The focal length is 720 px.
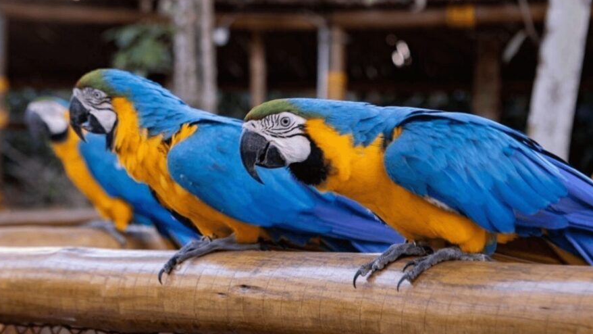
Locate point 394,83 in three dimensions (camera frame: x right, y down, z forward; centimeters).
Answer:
(121, -104, 890)

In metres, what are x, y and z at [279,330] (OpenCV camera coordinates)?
(-0.03, 0.27, 1.18)

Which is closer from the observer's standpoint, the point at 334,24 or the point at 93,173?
the point at 93,173

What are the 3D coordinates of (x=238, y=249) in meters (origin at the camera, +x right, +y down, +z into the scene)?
(-0.13, 0.19, 1.68)

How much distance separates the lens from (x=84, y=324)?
1.42 m

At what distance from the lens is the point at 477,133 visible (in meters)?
1.39

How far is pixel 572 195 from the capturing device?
141 cm

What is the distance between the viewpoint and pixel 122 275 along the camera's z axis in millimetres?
1400

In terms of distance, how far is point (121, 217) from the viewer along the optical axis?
123 inches

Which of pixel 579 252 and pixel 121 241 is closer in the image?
pixel 579 252

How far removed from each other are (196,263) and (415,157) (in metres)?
0.48

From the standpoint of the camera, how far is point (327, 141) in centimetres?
136

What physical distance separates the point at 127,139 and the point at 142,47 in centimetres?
410

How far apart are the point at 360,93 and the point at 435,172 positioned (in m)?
9.09

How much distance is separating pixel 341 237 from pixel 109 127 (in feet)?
2.28

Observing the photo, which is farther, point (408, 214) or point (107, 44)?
point (107, 44)

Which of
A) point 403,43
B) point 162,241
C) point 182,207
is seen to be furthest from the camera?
point 403,43

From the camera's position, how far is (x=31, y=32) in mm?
7251

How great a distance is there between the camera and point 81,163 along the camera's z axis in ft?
11.0

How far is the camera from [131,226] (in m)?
3.24

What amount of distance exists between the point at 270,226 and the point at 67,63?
7728 mm

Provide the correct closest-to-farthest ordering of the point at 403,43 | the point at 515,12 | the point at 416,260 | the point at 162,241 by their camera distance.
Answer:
the point at 416,260, the point at 162,241, the point at 515,12, the point at 403,43

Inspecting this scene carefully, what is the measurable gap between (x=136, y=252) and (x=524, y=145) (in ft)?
2.71
